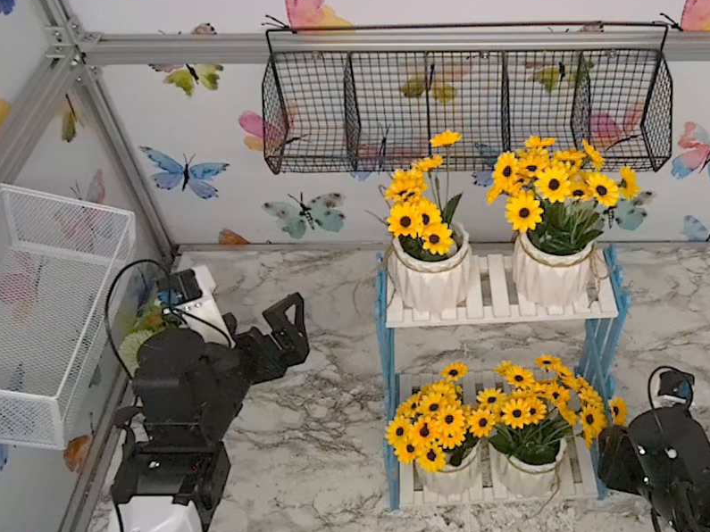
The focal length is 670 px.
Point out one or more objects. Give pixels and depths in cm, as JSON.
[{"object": "blue white two-tier shelf", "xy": [494, 395], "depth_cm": 82.6}]
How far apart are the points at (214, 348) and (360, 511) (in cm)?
40.7
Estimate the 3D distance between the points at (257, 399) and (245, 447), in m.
0.085
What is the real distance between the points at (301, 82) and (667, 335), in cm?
69.5
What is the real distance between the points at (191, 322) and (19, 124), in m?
0.403
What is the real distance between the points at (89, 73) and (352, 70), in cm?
37.9
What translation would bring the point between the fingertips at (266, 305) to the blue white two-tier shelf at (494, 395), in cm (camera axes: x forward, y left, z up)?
4.0, -26.8, -11.0
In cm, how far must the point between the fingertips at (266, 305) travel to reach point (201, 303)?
11.2
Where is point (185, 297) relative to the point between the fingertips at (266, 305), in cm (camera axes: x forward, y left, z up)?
-12.7, 4.4, 0.7
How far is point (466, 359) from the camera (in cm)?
108.2
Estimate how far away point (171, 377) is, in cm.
56.2
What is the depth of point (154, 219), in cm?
119.4
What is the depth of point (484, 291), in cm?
80.2
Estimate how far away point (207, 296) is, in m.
0.681
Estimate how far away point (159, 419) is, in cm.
58.3
